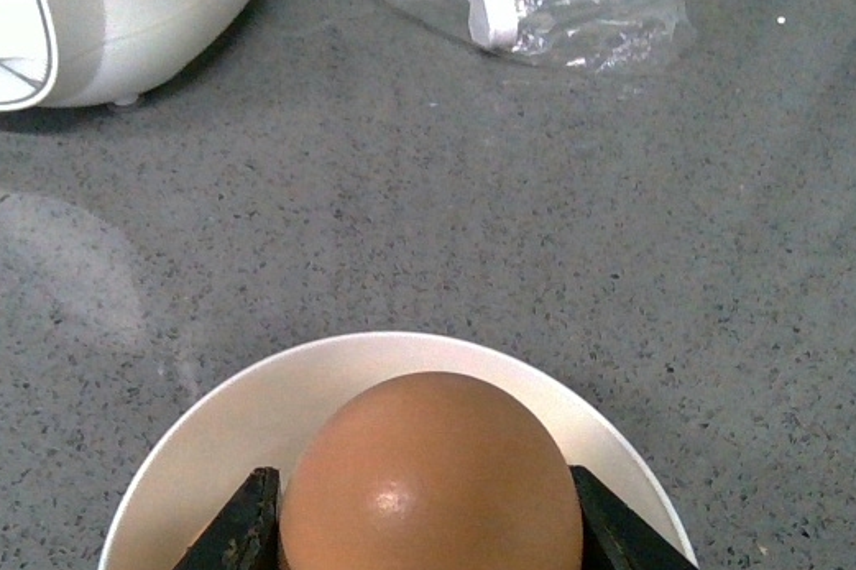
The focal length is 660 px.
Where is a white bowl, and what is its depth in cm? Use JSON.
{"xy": [257, 421], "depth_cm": 15.8}
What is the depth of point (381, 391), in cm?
9.3
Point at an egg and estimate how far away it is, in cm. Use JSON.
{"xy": [432, 536], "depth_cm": 7.8}
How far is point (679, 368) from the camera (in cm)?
21.1
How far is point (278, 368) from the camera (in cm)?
15.5
